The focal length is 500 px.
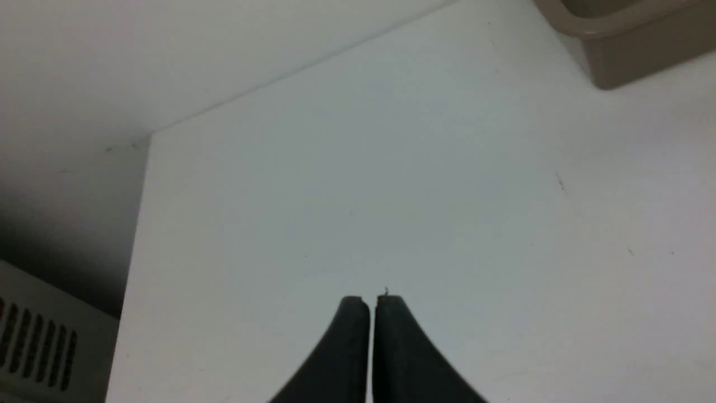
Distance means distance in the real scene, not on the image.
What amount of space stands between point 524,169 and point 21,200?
61.5cm

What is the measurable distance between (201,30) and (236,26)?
3.6cm

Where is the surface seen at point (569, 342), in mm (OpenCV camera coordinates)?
(128, 82, 310)

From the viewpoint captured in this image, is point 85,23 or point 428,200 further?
point 85,23

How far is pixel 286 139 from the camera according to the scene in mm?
507

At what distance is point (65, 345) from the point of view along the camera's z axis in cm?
62.1

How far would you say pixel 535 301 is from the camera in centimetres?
33.1

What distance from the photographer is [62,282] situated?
2.604ft

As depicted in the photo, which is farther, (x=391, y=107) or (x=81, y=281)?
(x=81, y=281)

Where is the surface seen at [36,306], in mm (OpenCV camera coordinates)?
(-392, 120, 614)

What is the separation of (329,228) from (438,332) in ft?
0.433

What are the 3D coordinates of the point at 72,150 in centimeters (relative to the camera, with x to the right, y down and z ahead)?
(-33.8, -6.8, 59.8)

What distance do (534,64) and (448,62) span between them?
80 mm

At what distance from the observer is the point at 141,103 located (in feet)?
1.845

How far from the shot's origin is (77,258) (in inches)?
29.75

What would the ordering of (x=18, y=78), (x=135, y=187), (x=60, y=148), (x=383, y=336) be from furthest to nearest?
(x=135, y=187), (x=60, y=148), (x=18, y=78), (x=383, y=336)

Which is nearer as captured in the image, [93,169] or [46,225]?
[93,169]

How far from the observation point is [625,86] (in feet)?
1.321

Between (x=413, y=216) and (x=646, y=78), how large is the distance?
0.213 meters

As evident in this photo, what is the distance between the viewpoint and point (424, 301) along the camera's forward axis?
0.357 metres

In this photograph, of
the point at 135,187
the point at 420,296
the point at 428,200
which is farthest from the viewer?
the point at 135,187

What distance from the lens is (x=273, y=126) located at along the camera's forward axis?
525mm

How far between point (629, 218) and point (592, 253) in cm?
3.6
